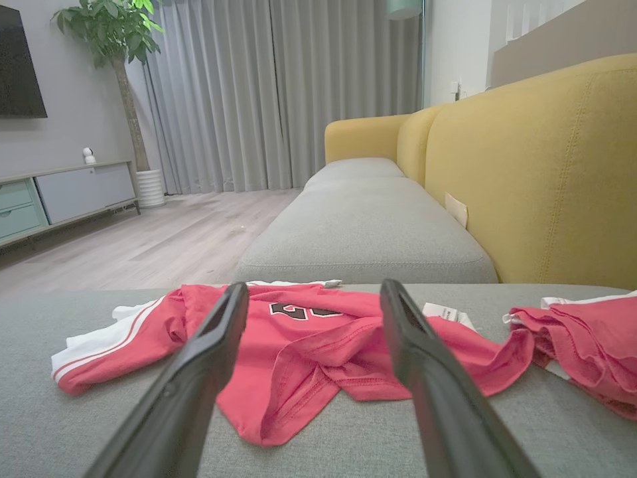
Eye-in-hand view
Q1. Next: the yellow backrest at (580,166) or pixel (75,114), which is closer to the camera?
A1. The yellow backrest at (580,166).

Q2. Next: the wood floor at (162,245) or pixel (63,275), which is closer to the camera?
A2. Pixel (63,275).

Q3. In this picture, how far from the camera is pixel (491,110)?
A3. Roughly 80.3 centimetres.

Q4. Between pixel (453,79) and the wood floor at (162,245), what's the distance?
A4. Roughly 215.4 centimetres.

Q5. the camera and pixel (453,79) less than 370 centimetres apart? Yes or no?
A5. Yes.

